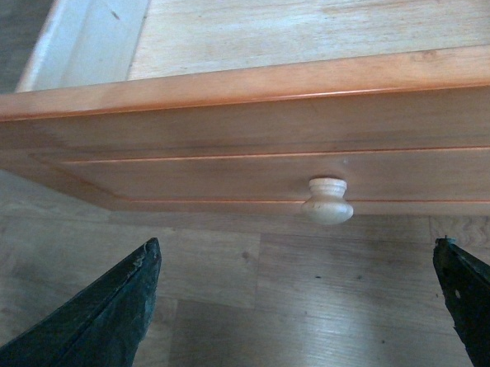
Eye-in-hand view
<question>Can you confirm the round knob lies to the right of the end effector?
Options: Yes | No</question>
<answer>Yes</answer>
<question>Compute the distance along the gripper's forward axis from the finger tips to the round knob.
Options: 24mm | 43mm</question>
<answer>43mm</answer>
